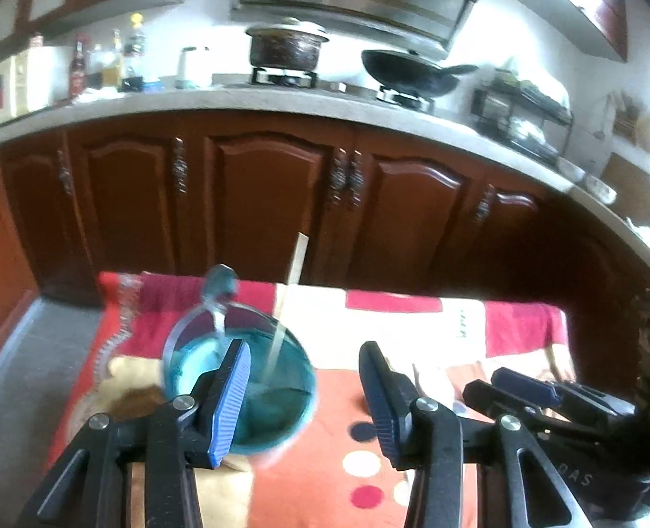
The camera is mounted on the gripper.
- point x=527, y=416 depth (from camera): 11.2cm
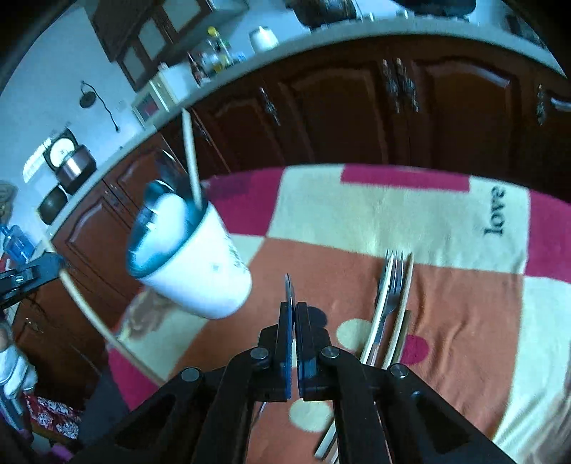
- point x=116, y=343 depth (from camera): 12.0cm
